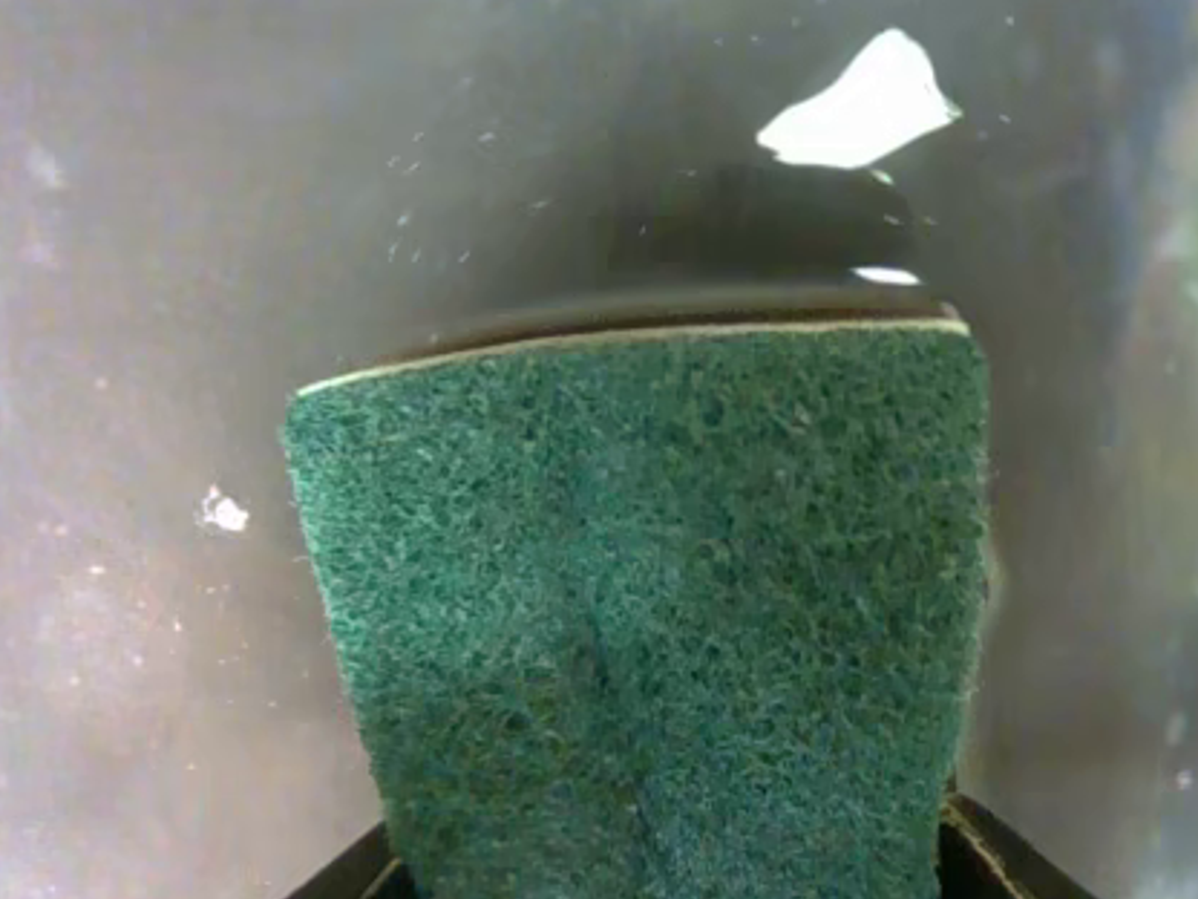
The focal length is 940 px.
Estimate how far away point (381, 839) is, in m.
0.080
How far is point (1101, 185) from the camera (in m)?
0.093
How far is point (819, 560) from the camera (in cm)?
7.4
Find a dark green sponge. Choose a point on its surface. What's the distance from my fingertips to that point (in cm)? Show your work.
Where the fingertips would meet: pixel (689, 843), depth: about 9.5 cm
Dark green sponge: pixel (646, 522), depth: about 7.3 cm
Forward = object depth - fingertip depth = 7.3 - 9.5 = -2.2 cm
Right of the fingertips: about -0.3 cm
Down from the fingertips: about -3.3 cm
Distance = sqrt(forward^2 + right^2 + down^2) = sqrt((-2.2)^2 + (-0.3)^2 + (-3.3)^2) = 4.0 cm
